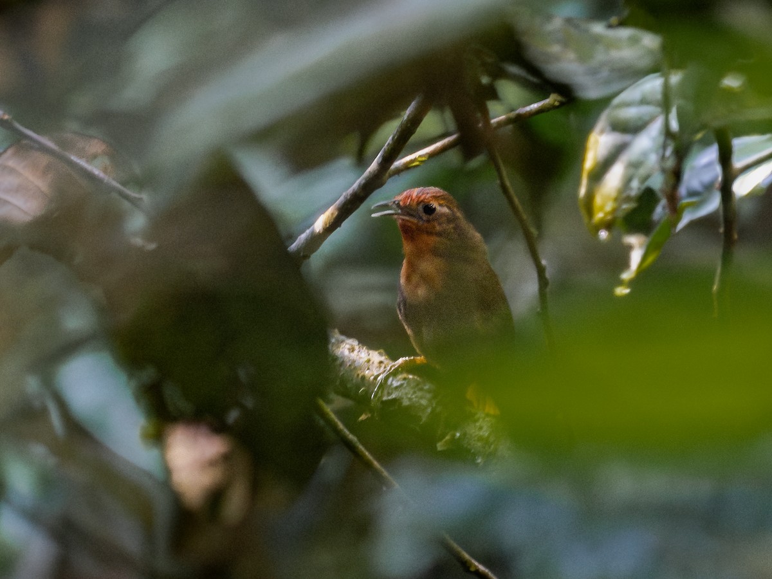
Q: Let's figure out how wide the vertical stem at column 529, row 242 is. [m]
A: 0.004 m
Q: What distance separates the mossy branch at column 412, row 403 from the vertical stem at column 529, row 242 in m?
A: 0.079 m
